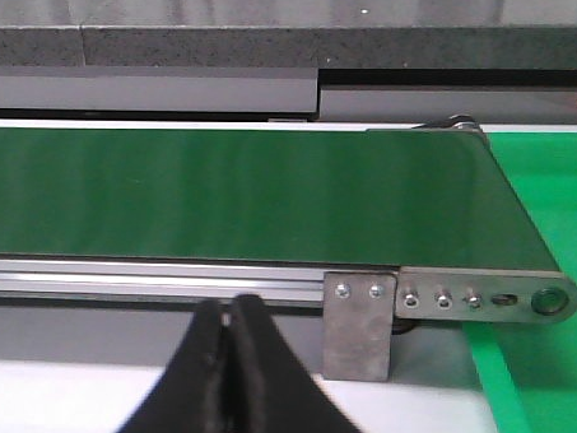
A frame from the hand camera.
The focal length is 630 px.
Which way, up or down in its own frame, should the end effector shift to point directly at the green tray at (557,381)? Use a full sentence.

In the end effector's frame, the vertical direction toward the green tray at (557,381) is down.

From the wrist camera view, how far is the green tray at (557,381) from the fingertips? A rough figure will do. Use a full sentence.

The distance separating the green tray at (557,381) from the fingertips is 27 centimetres.

